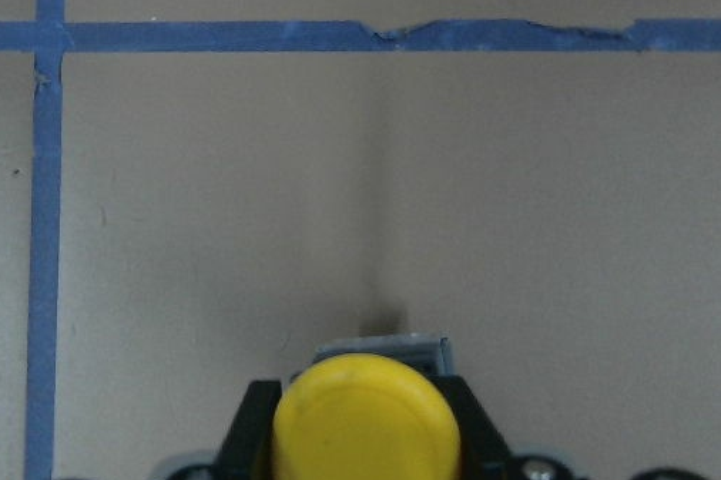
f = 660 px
How big is the gap between the gripper tips and the yellow button? Round it.
3 centimetres

